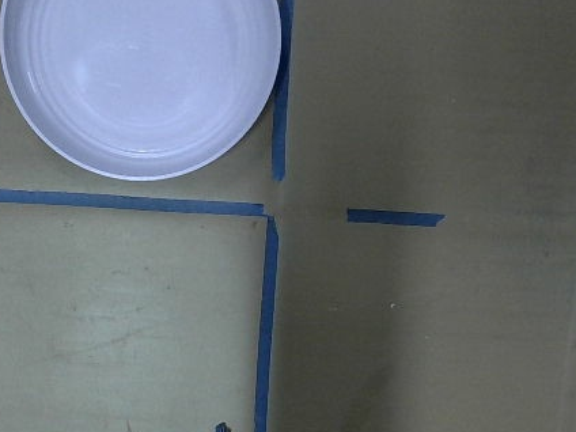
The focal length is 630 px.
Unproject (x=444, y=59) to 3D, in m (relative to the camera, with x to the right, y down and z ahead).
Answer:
(0.116, -0.117, 0.478)

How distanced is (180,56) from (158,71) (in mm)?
20

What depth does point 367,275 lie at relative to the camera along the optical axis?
0.492 meters

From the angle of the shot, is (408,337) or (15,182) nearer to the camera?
(15,182)

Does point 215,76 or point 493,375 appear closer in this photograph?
point 215,76

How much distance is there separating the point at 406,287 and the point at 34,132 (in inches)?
12.17

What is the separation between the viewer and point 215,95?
465mm

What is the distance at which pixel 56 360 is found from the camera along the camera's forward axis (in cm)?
48.5

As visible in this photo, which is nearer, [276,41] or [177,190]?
[276,41]

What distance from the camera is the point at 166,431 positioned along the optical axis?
496 mm

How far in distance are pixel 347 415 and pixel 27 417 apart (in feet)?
0.838

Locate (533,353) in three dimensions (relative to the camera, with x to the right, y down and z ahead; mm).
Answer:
(192, 108, 506)

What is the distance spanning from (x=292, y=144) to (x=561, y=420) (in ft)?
1.007

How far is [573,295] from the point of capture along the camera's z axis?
1.648 feet

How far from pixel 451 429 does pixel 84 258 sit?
1.052 feet

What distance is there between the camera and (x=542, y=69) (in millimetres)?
483

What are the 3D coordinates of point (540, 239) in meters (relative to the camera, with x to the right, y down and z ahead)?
(0.193, 0.018, 0.497)

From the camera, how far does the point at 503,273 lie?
498mm

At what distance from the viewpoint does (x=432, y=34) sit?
0.475 metres

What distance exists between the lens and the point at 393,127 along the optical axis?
481 mm

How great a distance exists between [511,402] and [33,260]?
39.3 cm
